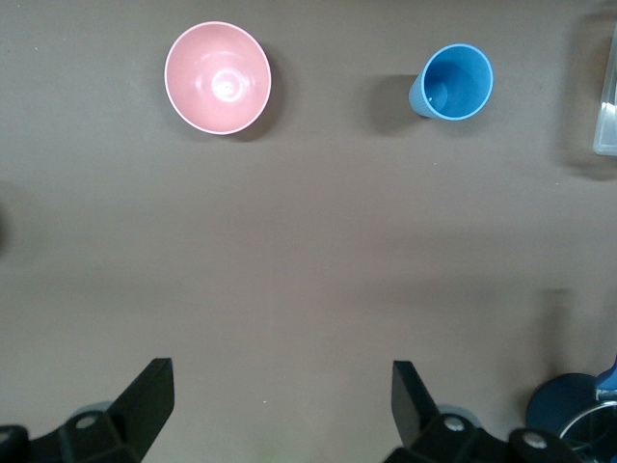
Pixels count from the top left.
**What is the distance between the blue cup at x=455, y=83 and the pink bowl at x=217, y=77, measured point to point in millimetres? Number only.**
321

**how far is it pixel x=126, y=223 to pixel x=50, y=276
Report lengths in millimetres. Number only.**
154

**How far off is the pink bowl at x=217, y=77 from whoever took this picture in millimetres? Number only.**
509

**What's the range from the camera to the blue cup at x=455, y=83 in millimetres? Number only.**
492

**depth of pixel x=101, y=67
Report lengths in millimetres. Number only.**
516

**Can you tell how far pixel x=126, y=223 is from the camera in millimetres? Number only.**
562

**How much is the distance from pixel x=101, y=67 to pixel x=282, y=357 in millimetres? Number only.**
508

